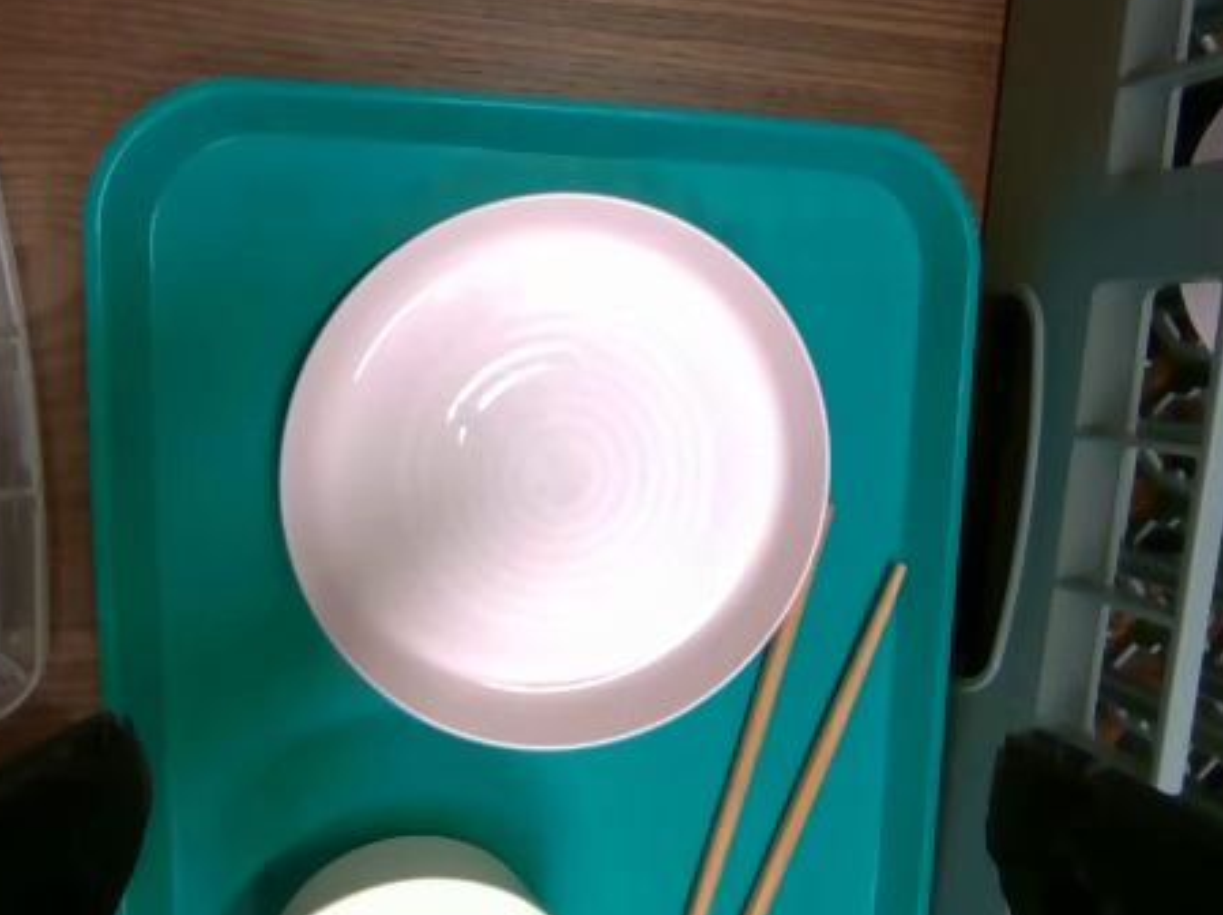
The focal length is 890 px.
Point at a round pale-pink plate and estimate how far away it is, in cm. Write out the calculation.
Location: (554, 456)
Edges: (555, 194), (555, 747)
Apparent size = 747 - 194 = 553 px
Actual size: about 18.5 cm
Depth = focal length * actual size / apparent size = 890 * 18.5 / 553 = 29.8 cm
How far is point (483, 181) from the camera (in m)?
0.29
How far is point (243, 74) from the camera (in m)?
0.28
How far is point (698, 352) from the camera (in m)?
0.31
